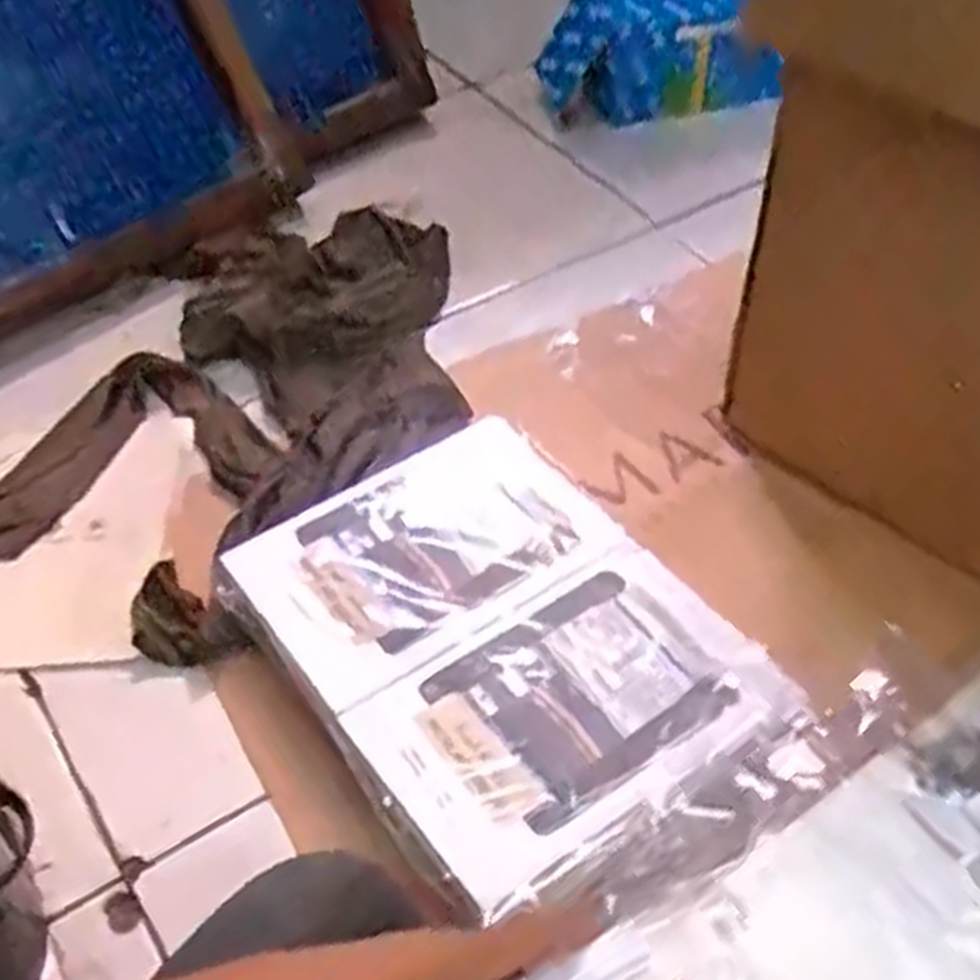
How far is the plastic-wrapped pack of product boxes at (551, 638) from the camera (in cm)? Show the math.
Endpoints: (454, 433), (726, 821)
Real size ≈ 27.0 cm
Size in the image = sqrt((726 - 454)^2 + (821 - 433)^2) = 474 px
Focal length ≈ 1100 px
Depth = focal length * real size / size in the image = 1100 * 27.0 / 474 = 62.7 cm
